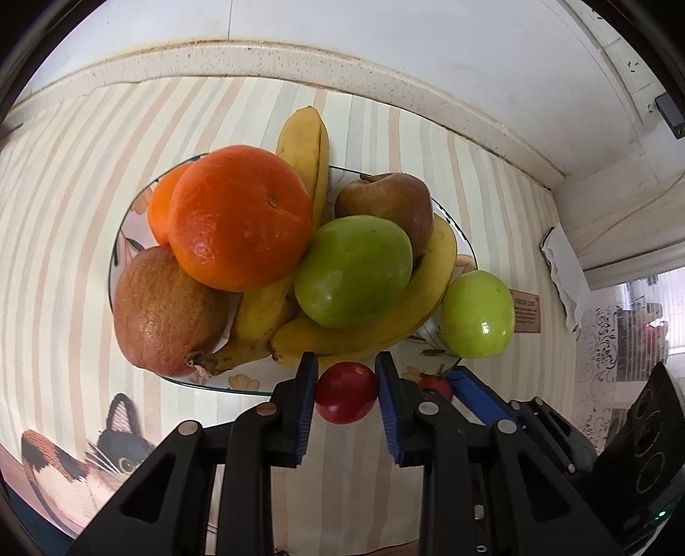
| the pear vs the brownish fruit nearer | brownish fruit |
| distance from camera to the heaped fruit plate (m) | 0.13 |
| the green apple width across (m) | 0.05 |
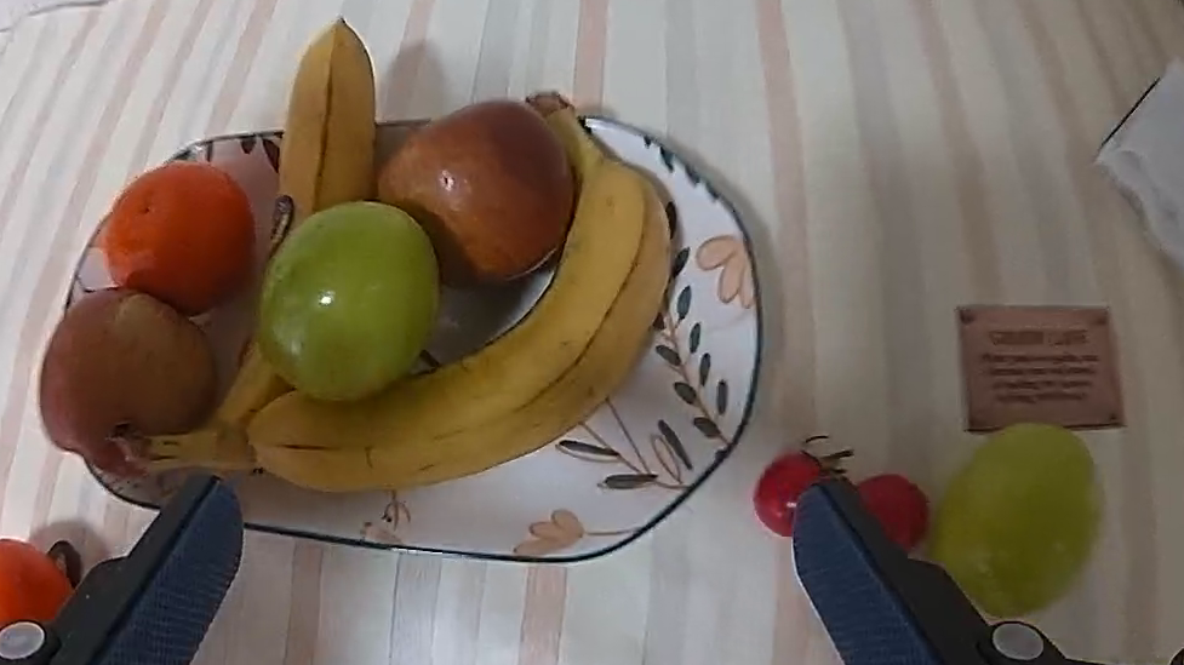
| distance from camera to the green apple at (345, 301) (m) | 0.20 |
